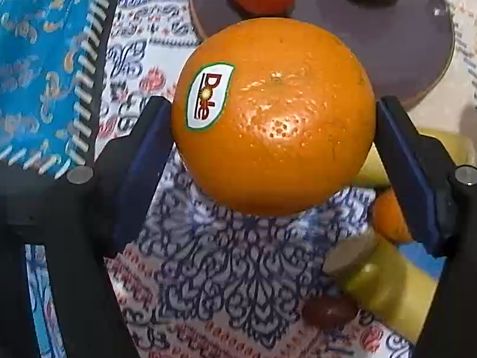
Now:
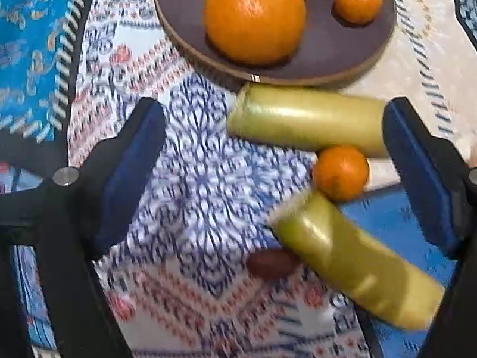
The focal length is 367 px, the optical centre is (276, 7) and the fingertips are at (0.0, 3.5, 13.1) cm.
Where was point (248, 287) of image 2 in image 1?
[302, 337]
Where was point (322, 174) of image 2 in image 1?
[381, 213]
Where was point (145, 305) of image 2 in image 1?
out of view
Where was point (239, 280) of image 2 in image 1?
[293, 330]
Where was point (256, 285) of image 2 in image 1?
[312, 334]
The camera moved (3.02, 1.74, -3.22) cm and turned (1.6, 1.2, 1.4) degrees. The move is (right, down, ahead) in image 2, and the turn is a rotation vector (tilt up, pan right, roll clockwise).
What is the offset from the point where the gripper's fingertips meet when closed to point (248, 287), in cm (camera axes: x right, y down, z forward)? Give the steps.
Match in image 1: (302, 337)
Lens distortion: too large to triangulate
Depth by eye ~ 15.6 cm
Right of the camera ~ -1.5 cm
Down from the camera ~ 15.2 cm
From the fingertips = (right, down, depth) - fingertips = (-1.5, 15.2, 15.6) - (0.0, 3.5, 13.1) = (-1.5, 11.7, 2.5) cm
If I closed now, would that point be between the fingertips? no
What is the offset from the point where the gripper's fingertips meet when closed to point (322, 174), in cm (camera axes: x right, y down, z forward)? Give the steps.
Match in image 1: (381, 213)
Lens distortion: too large to triangulate
Depth by eye ~ 19.2 cm
Right of the camera ~ 2.6 cm
Down from the camera ~ 9.5 cm
From the fingertips = (right, down, depth) - fingertips = (2.6, 9.5, 19.2) - (0.0, 3.5, 13.1) = (2.6, 6.0, 6.1) cm
If I closed now, would that point be between the fingertips? no
